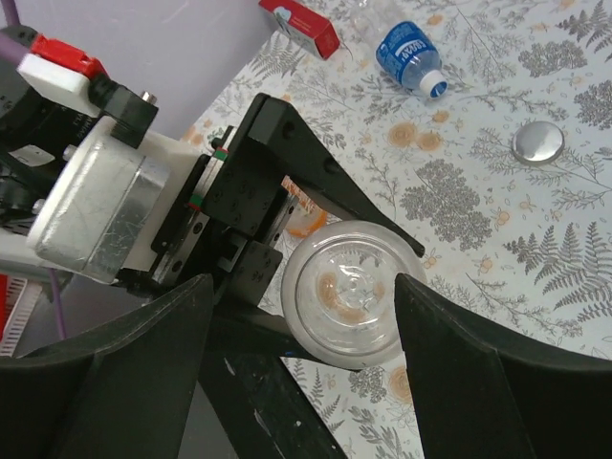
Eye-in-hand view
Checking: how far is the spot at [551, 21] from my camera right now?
0.479 m.
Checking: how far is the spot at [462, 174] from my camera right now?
0.470 m.
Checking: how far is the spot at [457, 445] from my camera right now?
0.087 m.
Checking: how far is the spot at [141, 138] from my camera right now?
0.119 m.
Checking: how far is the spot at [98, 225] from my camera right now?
0.112 m.
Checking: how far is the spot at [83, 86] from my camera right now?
0.112 m.
